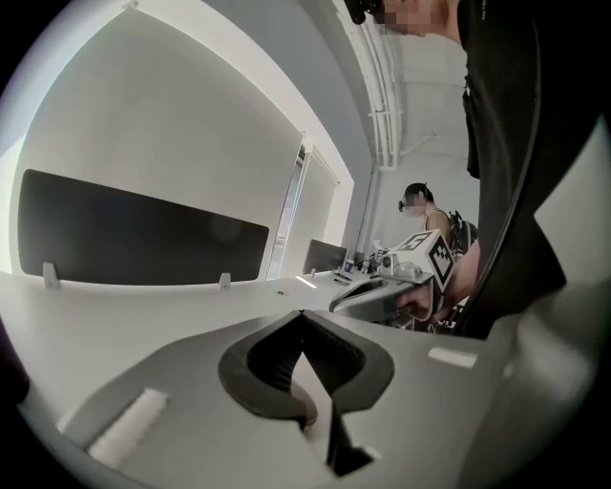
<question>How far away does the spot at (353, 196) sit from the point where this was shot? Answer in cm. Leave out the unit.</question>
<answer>178</answer>
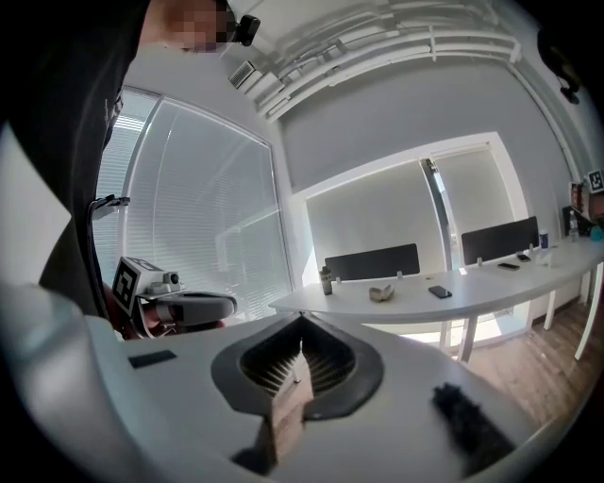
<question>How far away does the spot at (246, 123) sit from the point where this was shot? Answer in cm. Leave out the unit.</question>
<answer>119</answer>
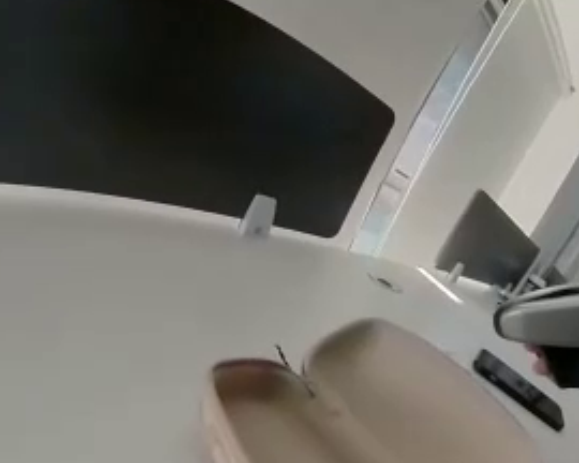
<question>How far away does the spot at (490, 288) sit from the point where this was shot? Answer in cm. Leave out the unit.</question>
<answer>96</answer>
